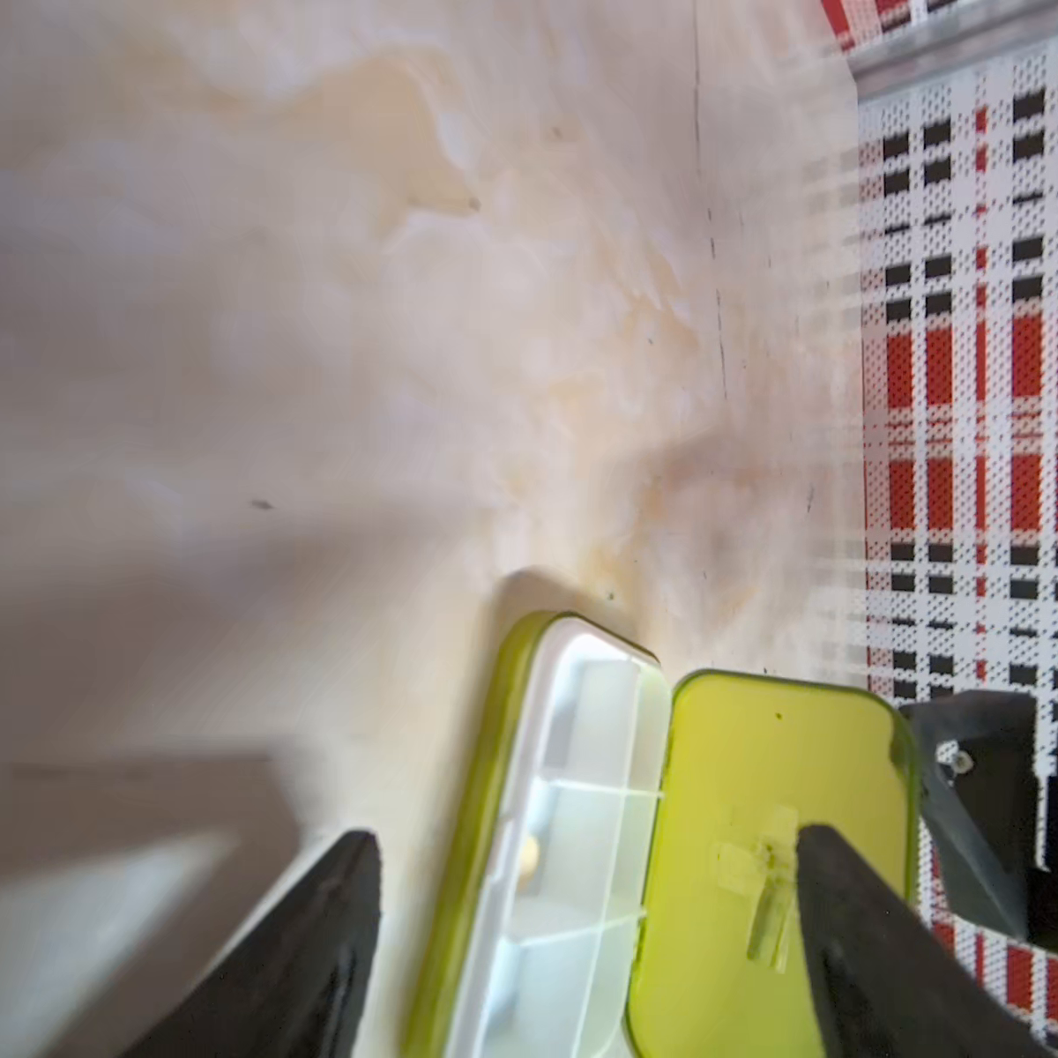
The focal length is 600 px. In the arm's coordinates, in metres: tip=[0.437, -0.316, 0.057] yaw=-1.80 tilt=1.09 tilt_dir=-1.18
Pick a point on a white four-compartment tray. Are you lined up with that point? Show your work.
White four-compartment tray: at (554, 823)
Where the gripper would land if it went straight down: (412, 805)
Gap right in the picture: about 0.045 m
Gap up in the picture: about -0.018 m
Picture right, in the arm's axes = (cos(yaw), sin(yaw)) = (cos(-1.80), sin(-1.80)) = (-0.227, -0.974)
Picture up, in the arm's axes = (-sin(yaw), cos(yaw)) = (0.974, -0.227)
Move = gap right * picture right + gap up * picture up = 0.045 * (-0.227, -0.974) + (-0.018) * (0.974, -0.227) = (-0.028, -0.040) m
New position = tip + move = (0.437, -0.316) + (-0.028, -0.040) = (0.409, -0.356) m
Length of the move = sqrt((-0.028)^2 + (-0.040)^2) = 0.049 m
Lined up (within 0.02 m)? 0.049 >= 0.02, so no
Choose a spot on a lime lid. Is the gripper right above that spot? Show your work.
Lime lid: at (764, 778)
Where the gripper would land if it went straight down: (412, 805)
Gap right in the picture: about 0.091 m
Gap up in the picture: about -0.014 m (measured parallel to the ground, though from here the point appears above the landing spot)
Picture right, in the arm's axes = (cos(yaw), sin(yaw)) = (cos(-1.80), sin(-1.80)) = (-0.227, -0.974)
Picture up, in the arm's axes = (-sin(yaw), cos(yaw)) = (0.974, -0.227)
Move = gap right * picture right + gap up * picture up = 0.091 * (-0.227, -0.974) + (-0.014) * (0.974, -0.227) = (-0.034, -0.085) m
New position = tip + move = (0.437, -0.316) + (-0.034, -0.085) = (0.403, -0.401) m
Length of the move = sqrt((-0.034)^2 + (-0.085)^2) = 0.092 m
Lined up (within 0.02 m)? 0.092 >= 0.02, so no
